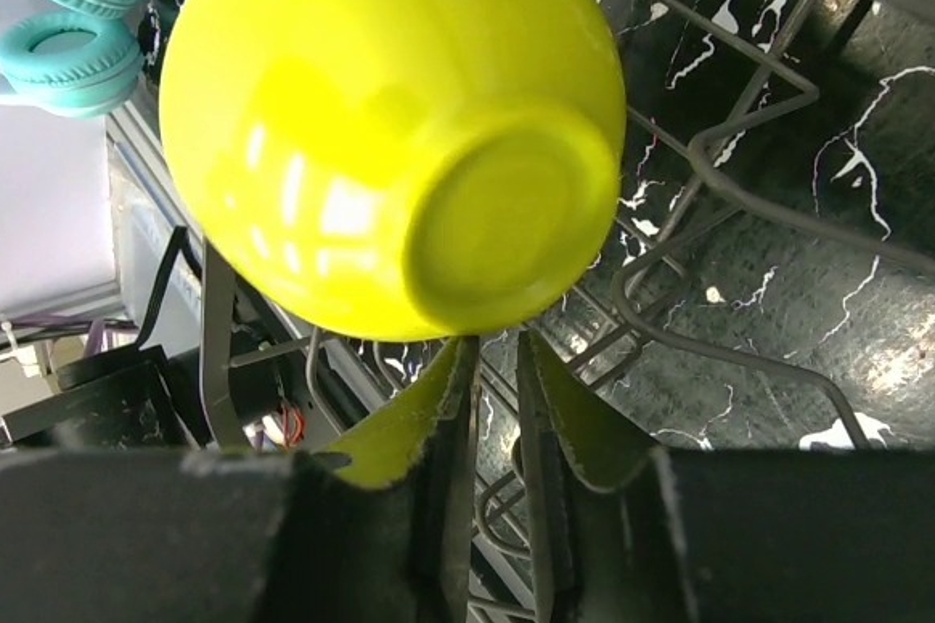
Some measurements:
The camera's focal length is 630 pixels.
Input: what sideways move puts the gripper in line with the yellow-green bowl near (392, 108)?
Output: 0.6 in left
